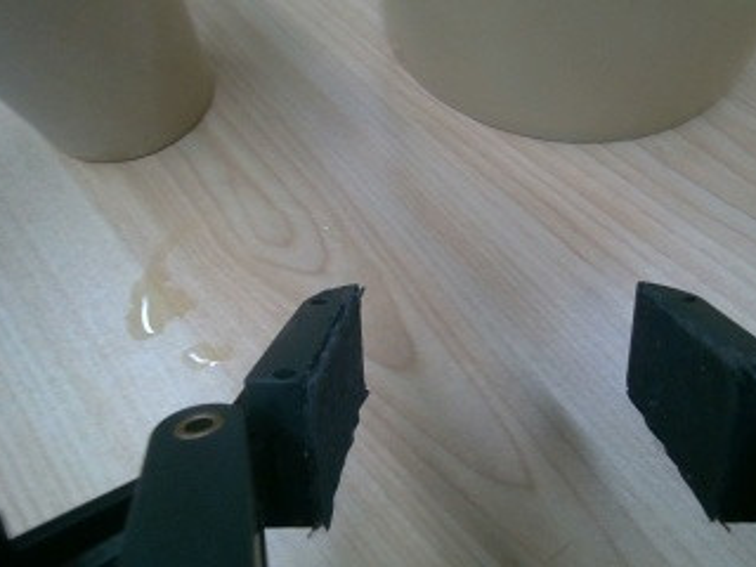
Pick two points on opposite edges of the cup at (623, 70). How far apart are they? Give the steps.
True size ≈ 10.3 cm
Opposite edges: (409, 70), (740, 70)
Apparent size = 740 - 409 = 331 px
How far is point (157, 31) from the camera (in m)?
0.135
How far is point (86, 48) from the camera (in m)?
0.124
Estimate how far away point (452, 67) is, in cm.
15.2
